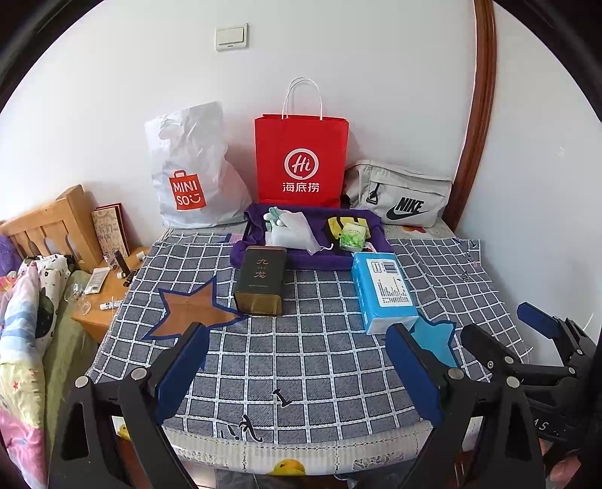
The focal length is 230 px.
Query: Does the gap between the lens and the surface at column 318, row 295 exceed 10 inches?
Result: Yep.
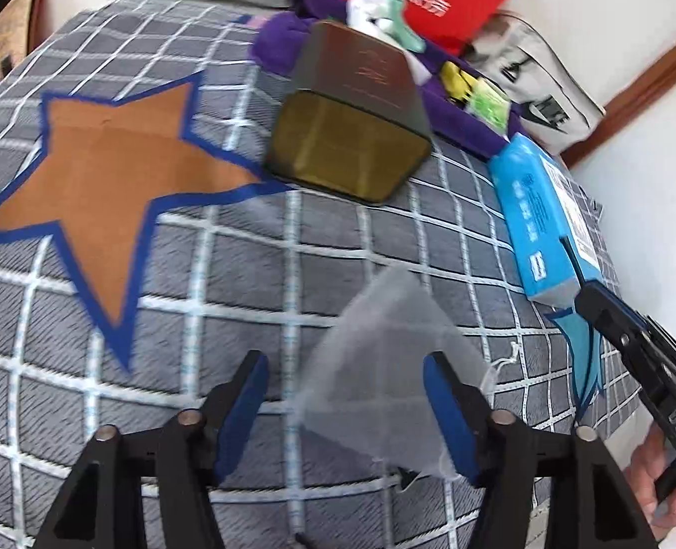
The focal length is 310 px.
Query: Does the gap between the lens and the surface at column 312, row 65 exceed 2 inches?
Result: Yep.
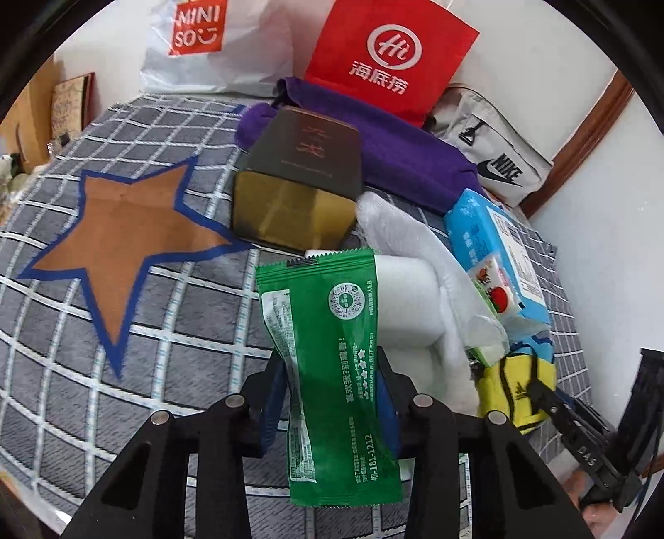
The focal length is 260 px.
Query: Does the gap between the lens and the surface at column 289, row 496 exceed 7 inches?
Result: Nope.
